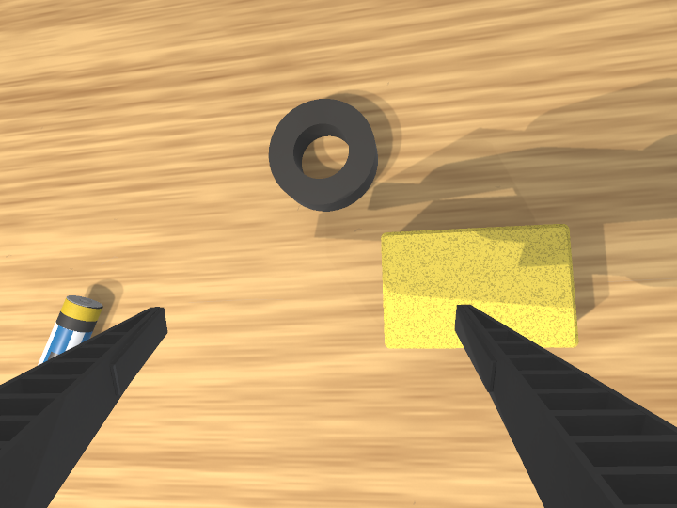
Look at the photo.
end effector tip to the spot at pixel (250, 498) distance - 15.0cm
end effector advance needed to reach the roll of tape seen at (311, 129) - 11.3cm
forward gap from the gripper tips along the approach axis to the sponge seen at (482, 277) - 4.3cm
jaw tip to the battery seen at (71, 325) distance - 17.7cm
